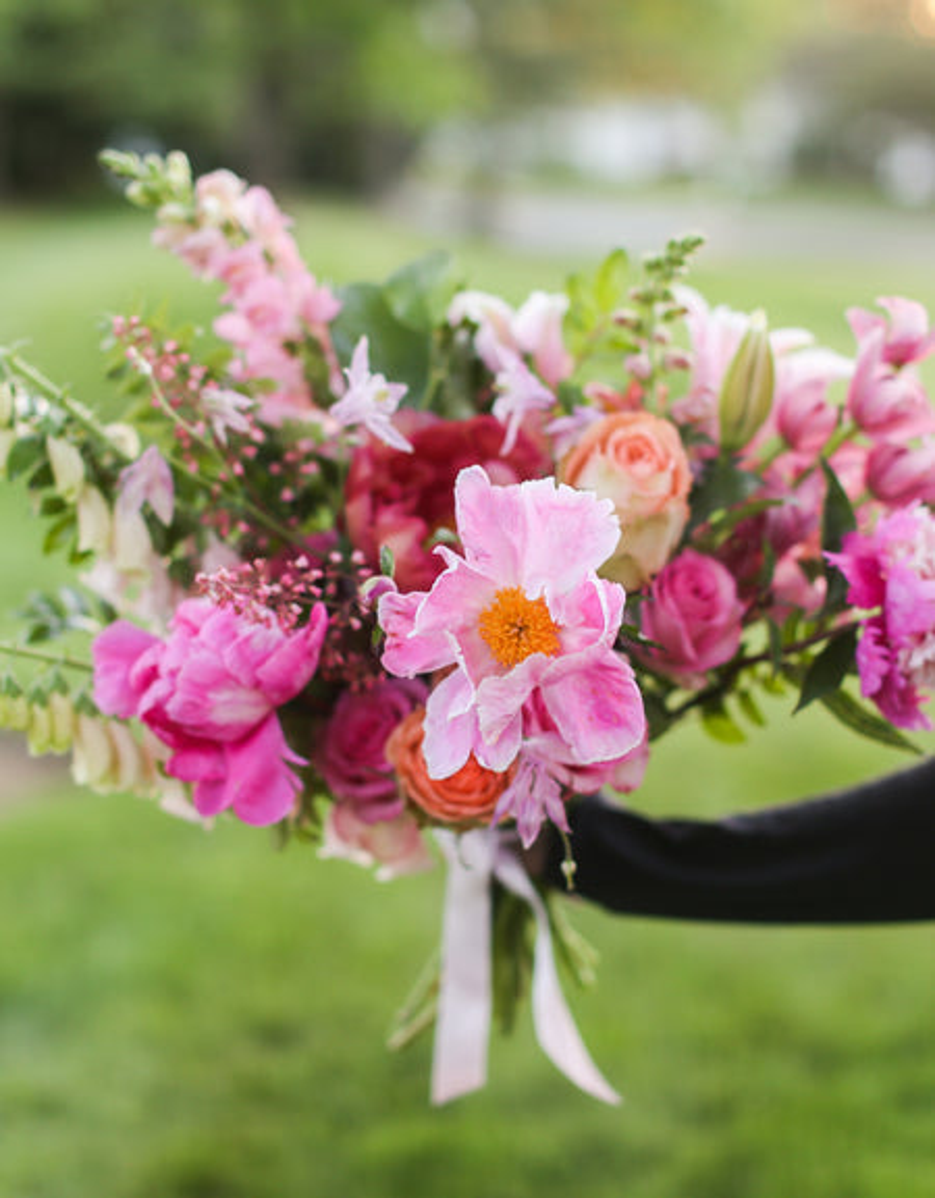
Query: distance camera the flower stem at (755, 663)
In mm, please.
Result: ~1221 millimetres.
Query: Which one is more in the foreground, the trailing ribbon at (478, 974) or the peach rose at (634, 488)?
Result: The peach rose.
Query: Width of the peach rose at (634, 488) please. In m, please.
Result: ~0.068 metres.
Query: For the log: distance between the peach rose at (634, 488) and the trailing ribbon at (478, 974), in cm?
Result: ~44.3 centimetres.
